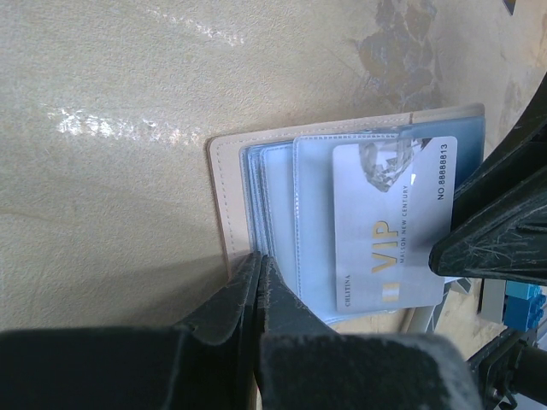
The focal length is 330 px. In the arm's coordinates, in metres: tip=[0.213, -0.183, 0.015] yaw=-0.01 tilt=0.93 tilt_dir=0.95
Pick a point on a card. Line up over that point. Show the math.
Card: at (394, 185)
Where the gripper would land: (252, 259)
Offset right in the image ≈ 0.047 m
Offset up in the image ≈ 0.034 m
Image right, in the arm's axes = (cos(yaw), sin(yaw)) = (cos(-0.01), sin(-0.01)) = (1.000, -0.010)
Image up, in the arm's axes = (-sin(yaw), cos(yaw)) = (0.010, 1.000)
Move = offset right × image right + offset up × image up = 0.047 × (1.000, -0.010) + 0.034 × (0.010, 1.000) = (0.047, 0.034) m
New position = tip + move = (0.213, -0.183) + (0.047, 0.034) = (0.260, -0.149) m
Length of the move = √(0.047² + 0.034²) = 0.058 m
Lined up already (within 0.02 m)? 0.058 ≥ 0.02, so no
